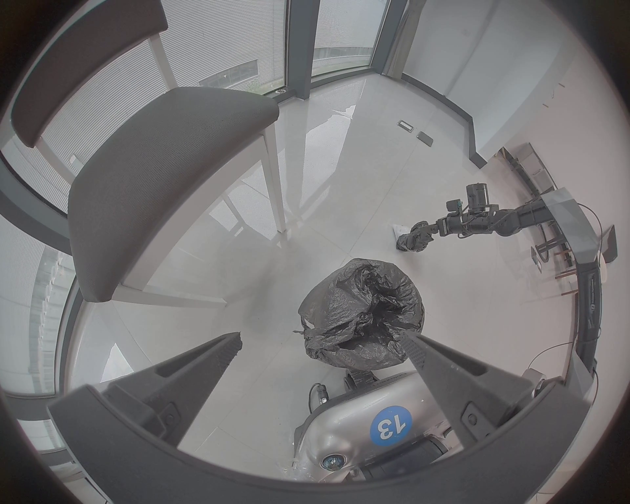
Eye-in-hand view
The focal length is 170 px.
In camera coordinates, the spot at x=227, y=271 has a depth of 54 cm.
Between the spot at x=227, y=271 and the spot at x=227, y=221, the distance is 19 cm.
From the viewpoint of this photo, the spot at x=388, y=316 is 36 cm away.
